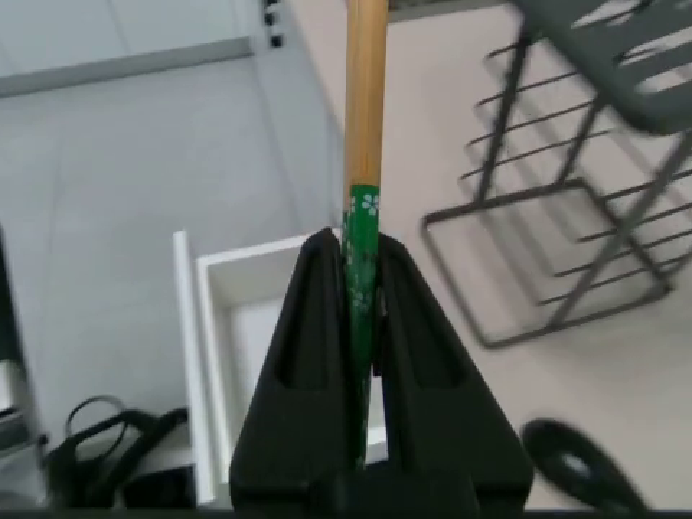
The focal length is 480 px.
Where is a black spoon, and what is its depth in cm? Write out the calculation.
Position in the image: (573, 454)
Edge pixels: (564, 492), (601, 450)
Apparent size = √((601 - 564)² + (492 - 450)²) = 56 px
True size ≈ 3.1 cm
Distance from the camera = focal length · true size / apparent size = 480 · 3.1 / 56 = 26.6 cm
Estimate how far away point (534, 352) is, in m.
0.312
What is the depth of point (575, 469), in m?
0.263
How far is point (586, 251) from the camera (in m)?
0.351
